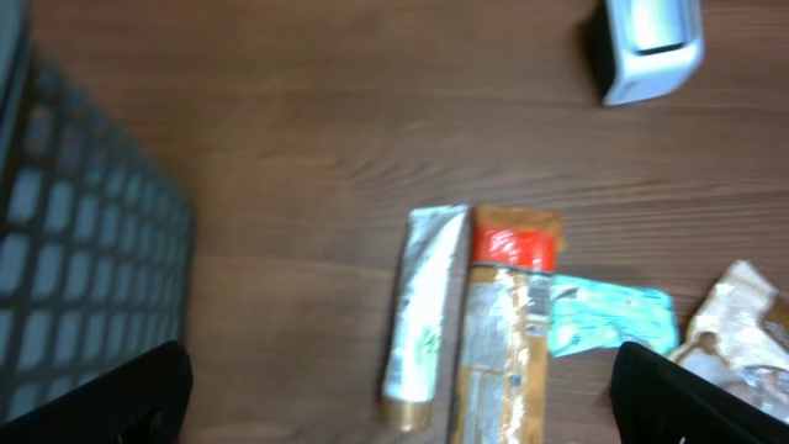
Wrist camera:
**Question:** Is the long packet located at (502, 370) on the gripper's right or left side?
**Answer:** right

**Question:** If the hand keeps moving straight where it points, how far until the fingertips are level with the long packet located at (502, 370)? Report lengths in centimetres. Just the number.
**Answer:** 20.2

